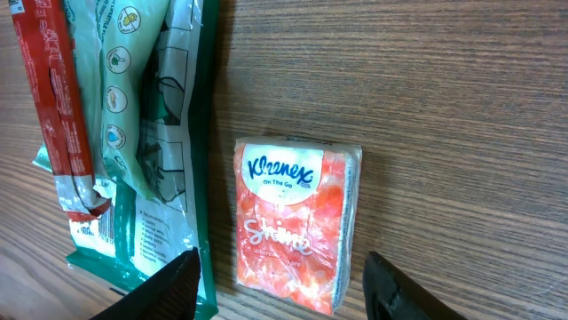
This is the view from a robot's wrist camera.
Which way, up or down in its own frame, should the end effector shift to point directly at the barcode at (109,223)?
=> down
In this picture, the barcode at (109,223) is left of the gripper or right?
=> left
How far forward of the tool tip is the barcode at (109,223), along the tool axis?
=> 0.091 m
